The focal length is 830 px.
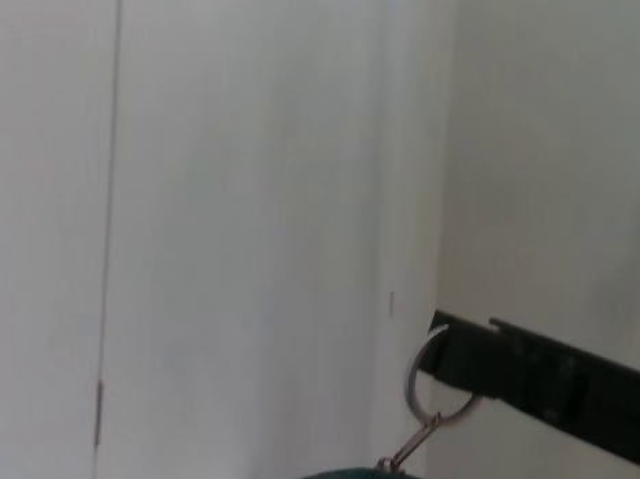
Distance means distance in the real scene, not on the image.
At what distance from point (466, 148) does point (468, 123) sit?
0.04 m

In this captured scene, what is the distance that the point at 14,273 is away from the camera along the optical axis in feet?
1.51

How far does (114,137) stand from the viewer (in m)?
0.53

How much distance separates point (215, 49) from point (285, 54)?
138mm

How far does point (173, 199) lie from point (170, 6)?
0.449 ft

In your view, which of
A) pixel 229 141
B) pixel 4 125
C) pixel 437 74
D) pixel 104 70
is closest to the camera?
pixel 4 125

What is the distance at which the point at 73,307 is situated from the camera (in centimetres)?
51.1

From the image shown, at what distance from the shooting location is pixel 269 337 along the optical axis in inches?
31.48

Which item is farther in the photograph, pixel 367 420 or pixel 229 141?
pixel 367 420

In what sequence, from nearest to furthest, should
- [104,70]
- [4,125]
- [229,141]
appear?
1. [4,125]
2. [104,70]
3. [229,141]

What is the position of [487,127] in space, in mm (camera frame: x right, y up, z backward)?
(298, 200, -1481)

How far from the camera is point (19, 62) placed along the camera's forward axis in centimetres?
44.7

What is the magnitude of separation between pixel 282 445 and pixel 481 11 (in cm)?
93.1

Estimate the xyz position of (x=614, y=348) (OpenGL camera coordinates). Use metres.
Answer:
(0.497, -0.184, -1.420)

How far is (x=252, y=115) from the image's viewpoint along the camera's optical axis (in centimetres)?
71.9

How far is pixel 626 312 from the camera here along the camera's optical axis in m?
1.41

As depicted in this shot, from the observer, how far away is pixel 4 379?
46.3 centimetres

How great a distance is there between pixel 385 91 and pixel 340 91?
18.1 cm

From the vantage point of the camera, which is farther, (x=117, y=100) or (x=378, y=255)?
(x=378, y=255)

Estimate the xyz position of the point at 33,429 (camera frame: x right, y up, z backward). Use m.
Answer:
(-0.164, -0.109, -0.491)

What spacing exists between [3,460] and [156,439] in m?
0.17

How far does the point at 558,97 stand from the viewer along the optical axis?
143.6cm
